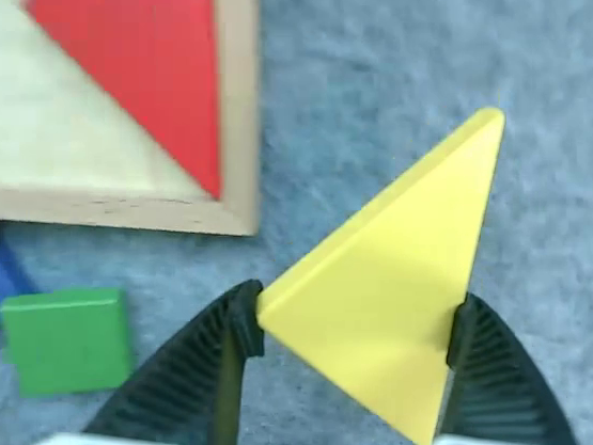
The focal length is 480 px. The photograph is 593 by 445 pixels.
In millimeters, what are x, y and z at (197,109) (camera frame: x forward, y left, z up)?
(127, 26, 30)

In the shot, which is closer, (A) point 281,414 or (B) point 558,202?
(B) point 558,202

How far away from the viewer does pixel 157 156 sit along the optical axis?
137 mm

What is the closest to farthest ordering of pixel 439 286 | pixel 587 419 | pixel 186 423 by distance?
pixel 186 423, pixel 439 286, pixel 587 419

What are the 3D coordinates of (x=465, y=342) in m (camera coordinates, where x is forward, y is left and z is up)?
(0.100, -0.035, -0.025)

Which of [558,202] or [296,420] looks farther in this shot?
[296,420]

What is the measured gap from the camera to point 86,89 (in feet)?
0.437

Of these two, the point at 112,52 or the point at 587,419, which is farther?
the point at 587,419

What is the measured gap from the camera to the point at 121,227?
0.502 feet

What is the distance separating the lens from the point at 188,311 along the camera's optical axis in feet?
0.530

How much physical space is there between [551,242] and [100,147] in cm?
13.1

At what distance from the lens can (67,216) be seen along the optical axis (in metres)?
0.139

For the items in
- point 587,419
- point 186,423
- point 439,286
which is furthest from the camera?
point 587,419

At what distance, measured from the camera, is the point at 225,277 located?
6.12 inches

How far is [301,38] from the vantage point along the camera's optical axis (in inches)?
4.96

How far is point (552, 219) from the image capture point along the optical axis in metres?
0.134

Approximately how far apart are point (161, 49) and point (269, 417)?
12.5 cm

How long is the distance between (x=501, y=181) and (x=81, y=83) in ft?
0.388

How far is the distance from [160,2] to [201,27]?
0.011 meters

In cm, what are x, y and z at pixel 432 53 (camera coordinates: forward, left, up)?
(12.3, -3.5, 4.4)

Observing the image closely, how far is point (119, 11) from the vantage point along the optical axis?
12.0cm
